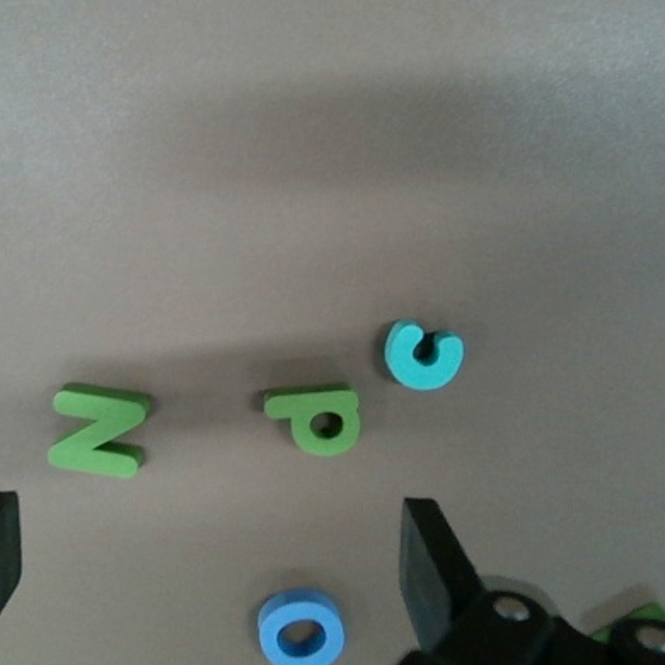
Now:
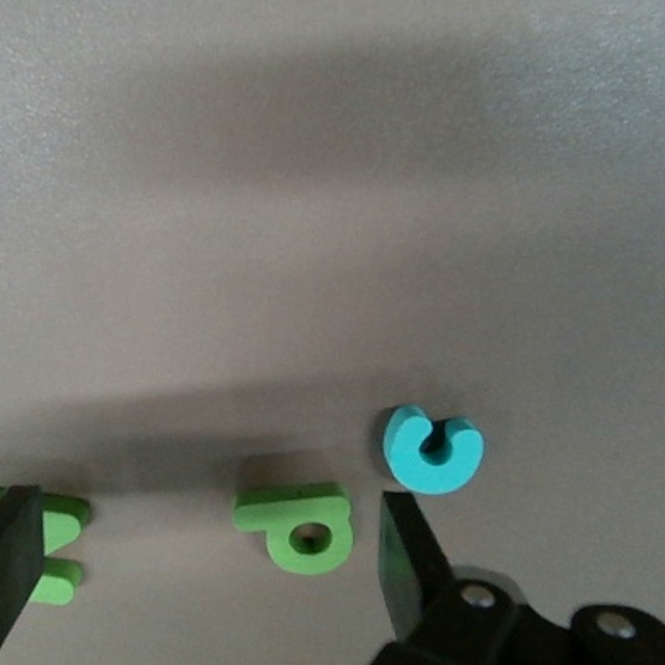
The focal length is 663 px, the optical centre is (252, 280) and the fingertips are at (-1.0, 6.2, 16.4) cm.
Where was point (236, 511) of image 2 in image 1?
[267, 402]
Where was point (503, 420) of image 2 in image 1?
[481, 333]
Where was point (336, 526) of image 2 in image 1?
[347, 415]
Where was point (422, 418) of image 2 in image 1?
[415, 327]
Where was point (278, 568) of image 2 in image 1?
[301, 450]
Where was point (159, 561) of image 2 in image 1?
[204, 446]
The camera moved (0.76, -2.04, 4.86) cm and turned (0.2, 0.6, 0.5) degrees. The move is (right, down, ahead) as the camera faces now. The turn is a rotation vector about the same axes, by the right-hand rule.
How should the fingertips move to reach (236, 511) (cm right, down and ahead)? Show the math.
Match in image 1: (267, 402)
Lens distortion: small
Corrected for the turn = (267, 402) rotated by (-0.2, -0.6, -0.5) degrees = (261, 404)
Shift in y = 404 − 511 = -107 px
Pixels from centre = 404 − 280 = 124 px
Depth = (focal length × move down − pixels from centre × move ahead) / shift = (663 × (-2.04) − 124 × 4.86) / (-107) = (-1352.52 − 602.64) / (-107) = -1955.16 / (-107) = 18.3 cm
Right of the camera = (x − centre x) × depth / focal length = (236 − 252) × 18.3 / 663 = -0.4 cm
Down from the camera = (y − centre y) × depth / focal length = (511 − 280) × 18.3 / 663 = 6.4 cm
Offset = (right, down, depth) − fingertips = (-0.4, 6.4, 18.3) − (-1.0, 6.2, 16.4) = (0.6, 0.2, 1.9) cm
Between the fingers? no
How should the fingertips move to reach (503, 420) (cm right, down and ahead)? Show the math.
Match in image 1: (481, 333)
Lens distortion: small
Corrected for the turn = (481, 333) rotated by (-0.2, -0.6, -0.5) degrees = (474, 333)
Shift in y = 333 − 420 = -87 px
Pixels from centre = 333 − 280 = 53 px
Depth = (focal length × move down − pixels from centre × move ahead) / shift = (663 × (-2.04) − 53 × 4.86) / (-87) = (-1352.52 − 257.58) / (-87) = -1610.1 / (-87) = 18.5 cm
Right of the camera = (x − centre x) × depth / focal length = (503 − 252) × 18.5 / 663 = 7.0 cm
Down from the camera = (y − centre y) × depth / focal length = (420 − 280) × 18.5 / 663 = 3.9 cm
Offset = (right, down, depth) − fingertips = (7.0, 3.9, 18.5) − (-1.0, 6.2, 16.4) = (8.0, -2.3, 2.1) cm
Between the fingers? no
